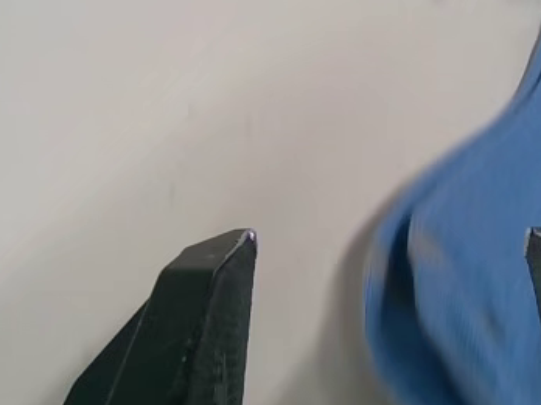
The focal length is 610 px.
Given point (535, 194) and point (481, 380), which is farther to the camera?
point (535, 194)

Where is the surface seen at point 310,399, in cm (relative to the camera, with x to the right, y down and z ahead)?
(0.9, 4.4, 13.7)

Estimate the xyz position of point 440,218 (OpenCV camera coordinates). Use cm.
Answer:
(4.6, 0.4, 16.4)

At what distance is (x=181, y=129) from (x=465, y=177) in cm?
8.3

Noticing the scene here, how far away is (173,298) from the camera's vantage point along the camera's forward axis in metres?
0.074

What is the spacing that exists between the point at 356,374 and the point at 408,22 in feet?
0.438

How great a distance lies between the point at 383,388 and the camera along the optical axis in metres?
0.142

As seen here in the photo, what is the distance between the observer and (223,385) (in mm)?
75

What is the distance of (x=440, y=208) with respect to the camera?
167 mm

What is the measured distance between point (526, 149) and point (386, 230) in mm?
68

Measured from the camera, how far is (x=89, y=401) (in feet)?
0.211

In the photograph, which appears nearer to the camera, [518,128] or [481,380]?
[481,380]

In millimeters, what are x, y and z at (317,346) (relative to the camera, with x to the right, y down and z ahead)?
(11, 34, 145)

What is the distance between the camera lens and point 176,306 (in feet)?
0.238

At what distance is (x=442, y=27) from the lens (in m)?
0.223

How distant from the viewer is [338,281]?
155 mm

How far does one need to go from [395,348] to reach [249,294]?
0.200ft

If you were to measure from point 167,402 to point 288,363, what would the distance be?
0.082 m

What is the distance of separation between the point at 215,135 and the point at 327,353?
6.6 cm

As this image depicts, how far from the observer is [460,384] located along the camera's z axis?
13.9cm
